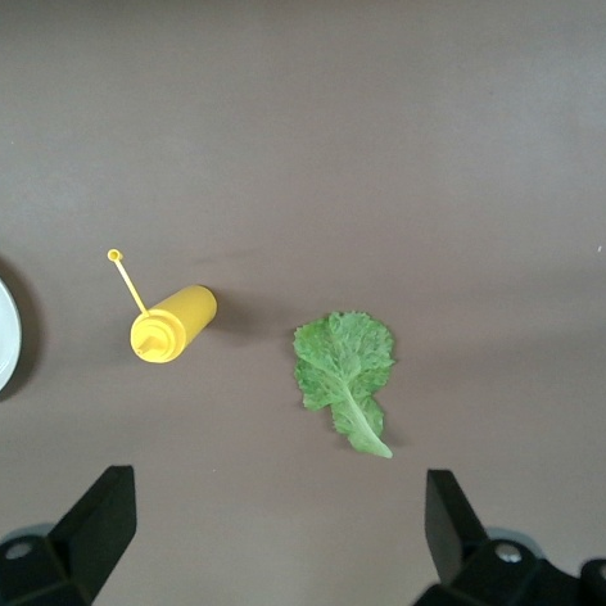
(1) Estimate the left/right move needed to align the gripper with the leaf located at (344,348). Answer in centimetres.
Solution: right 4.4
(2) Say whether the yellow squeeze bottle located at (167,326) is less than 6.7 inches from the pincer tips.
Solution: nope
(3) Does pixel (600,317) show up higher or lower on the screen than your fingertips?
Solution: higher
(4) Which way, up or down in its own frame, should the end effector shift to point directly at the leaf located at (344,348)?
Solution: down
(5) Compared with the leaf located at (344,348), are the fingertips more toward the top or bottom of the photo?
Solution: bottom
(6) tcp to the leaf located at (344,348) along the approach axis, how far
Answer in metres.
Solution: 0.382
